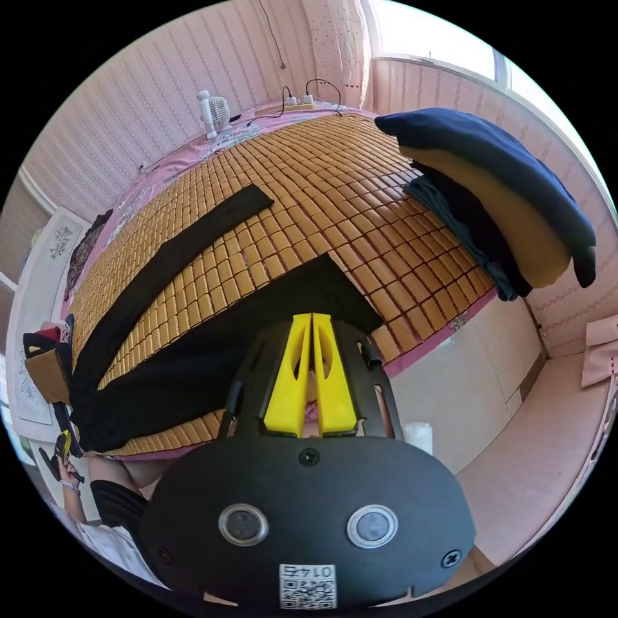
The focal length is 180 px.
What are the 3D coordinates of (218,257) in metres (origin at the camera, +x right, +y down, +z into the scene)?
(-0.151, -0.096, 0.265)

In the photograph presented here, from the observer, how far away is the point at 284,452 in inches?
1.75

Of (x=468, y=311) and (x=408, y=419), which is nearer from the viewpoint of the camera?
(x=468, y=311)

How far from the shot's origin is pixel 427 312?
0.189 m

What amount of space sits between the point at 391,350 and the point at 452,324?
10.4 cm

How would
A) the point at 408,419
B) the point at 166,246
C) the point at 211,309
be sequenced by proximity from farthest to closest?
the point at 408,419, the point at 166,246, the point at 211,309

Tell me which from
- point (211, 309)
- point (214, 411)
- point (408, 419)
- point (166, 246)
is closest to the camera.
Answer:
point (214, 411)

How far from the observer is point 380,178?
272mm

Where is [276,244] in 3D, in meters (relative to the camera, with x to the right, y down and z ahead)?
(-0.051, -0.105, 0.252)

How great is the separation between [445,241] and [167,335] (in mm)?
454

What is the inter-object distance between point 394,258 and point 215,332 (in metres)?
0.255

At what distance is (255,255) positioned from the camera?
0.825ft

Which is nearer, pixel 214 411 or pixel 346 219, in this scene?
pixel 214 411

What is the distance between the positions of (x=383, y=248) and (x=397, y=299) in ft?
0.243

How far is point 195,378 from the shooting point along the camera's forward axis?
0.665 ft

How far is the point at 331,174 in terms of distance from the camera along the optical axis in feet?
0.960

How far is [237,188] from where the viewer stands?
1.079ft

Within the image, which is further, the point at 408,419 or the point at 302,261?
the point at 408,419

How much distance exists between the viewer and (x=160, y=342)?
0.770ft

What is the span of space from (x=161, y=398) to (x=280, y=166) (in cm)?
51.2

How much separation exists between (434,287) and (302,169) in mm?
348

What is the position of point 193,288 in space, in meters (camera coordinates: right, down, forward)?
(-0.189, -0.044, 0.254)

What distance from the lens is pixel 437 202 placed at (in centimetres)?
21.1
